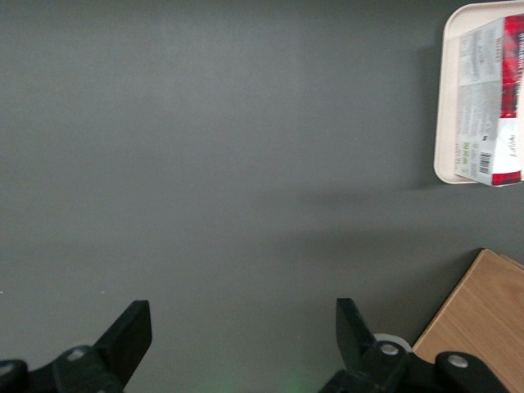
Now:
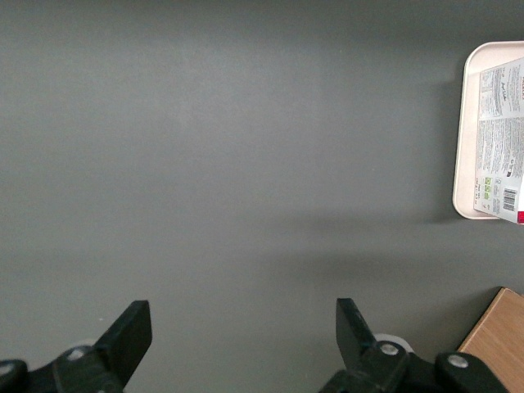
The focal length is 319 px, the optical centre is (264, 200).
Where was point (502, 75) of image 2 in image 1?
[479, 38]
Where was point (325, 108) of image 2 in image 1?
[306, 79]
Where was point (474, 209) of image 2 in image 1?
[455, 174]
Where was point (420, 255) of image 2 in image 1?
[403, 220]
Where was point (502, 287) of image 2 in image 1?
[482, 249]
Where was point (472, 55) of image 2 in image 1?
[450, 18]
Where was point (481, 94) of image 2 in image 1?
[460, 59]
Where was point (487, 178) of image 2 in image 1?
[466, 143]
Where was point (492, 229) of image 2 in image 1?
[472, 193]
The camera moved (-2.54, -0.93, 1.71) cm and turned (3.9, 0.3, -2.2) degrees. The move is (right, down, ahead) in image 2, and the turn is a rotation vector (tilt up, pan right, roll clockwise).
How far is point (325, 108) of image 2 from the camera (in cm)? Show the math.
In image 1: (306, 79)
Lens distortion: small
With the camera's turn undone = (306, 79) rotated by (-3.9, -0.3, 2.2) degrees = (307, 105)
Parallax in x = 307 − 325 = -18 px
Pixels from centre = 307 − 264 = 43 px
Depth = (focal length × move right − pixels from centre × move ahead) / parallax = (319 × (-2.54) − 43 × 1.71) / (-18) = (-810.26 − 73.53) / (-18) = -883.79 / (-18) = 49.1 cm
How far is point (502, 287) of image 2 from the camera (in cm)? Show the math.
In image 1: (482, 249)
Lens distortion: small
With the camera's turn undone = (482, 249) rotated by (-3.9, -0.3, 2.2) degrees = (480, 280)
Parallax in x = 480 − 502 = -22 px
Pixels from centre = 480 − 264 = 216 px
Depth = (focal length × move right − pixels from centre × move ahead) / parallax = (319 × (-2.54) − 216 × 1.71) / (-22) = (-810.26 − 369.36) / (-22) = -1179.62 / (-22) = 53.6 cm
